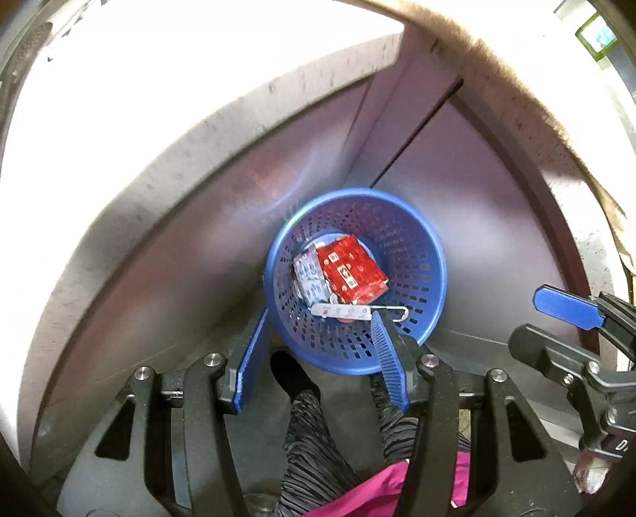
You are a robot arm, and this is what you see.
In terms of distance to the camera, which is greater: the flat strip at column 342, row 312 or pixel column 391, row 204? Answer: flat strip at column 342, row 312
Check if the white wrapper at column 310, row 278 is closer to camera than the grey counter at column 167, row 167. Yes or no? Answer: No
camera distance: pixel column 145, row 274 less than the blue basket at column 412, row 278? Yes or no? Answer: Yes
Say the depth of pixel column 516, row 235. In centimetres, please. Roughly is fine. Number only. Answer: 19
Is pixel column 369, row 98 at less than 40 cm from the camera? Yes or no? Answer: Yes
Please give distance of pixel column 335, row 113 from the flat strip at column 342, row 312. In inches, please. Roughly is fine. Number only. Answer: 14
